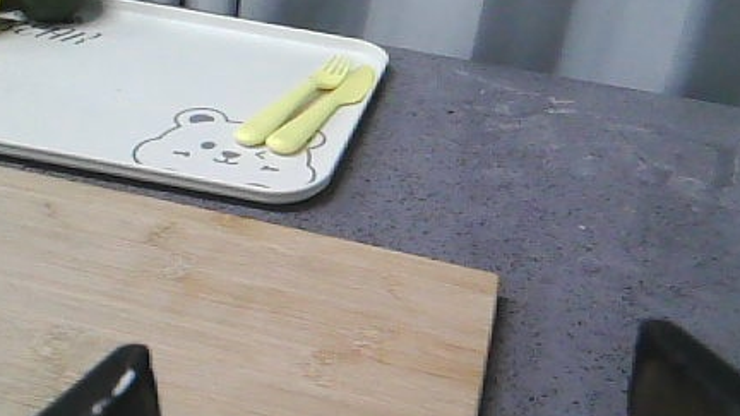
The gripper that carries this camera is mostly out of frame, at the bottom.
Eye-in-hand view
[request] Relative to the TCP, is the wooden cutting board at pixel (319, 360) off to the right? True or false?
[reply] False.
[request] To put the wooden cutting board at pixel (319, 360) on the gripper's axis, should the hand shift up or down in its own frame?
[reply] Move down.
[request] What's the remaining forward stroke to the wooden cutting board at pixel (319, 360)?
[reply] 0.210 meters more.
